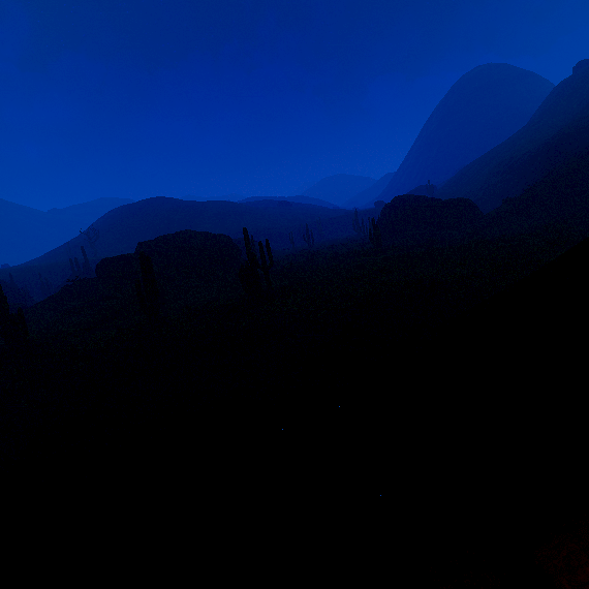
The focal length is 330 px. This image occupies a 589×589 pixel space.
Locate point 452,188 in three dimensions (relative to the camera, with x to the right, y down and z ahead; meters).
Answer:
(34.67, -23.27, 70.74)

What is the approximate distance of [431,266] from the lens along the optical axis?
59.2ft

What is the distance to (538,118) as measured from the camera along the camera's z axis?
2575 inches

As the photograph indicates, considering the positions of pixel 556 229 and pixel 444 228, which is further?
pixel 444 228

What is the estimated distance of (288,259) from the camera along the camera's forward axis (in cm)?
3809

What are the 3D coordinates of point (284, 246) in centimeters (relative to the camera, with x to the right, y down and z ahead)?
(-214, -1046, 7192)

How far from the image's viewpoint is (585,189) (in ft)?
88.7

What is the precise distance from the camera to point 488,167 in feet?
198

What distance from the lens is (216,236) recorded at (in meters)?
33.0

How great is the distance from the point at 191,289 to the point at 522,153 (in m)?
55.2

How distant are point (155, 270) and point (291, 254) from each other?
20.8m

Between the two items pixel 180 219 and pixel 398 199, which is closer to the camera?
pixel 398 199

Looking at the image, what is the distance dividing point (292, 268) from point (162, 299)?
10947 mm

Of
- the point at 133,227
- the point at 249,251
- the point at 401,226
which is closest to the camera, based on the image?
the point at 249,251

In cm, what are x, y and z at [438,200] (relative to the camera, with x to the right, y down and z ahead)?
(1631, -1056, 3648)

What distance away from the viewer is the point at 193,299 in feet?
72.2

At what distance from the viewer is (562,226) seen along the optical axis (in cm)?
2184

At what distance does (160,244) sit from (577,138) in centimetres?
4804

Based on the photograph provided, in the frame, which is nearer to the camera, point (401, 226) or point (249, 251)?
point (249, 251)

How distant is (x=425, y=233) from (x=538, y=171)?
1697cm

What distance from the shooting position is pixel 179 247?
94.6 ft

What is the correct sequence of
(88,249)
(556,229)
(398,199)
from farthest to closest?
(88,249) → (398,199) → (556,229)

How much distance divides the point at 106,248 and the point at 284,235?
38.9m
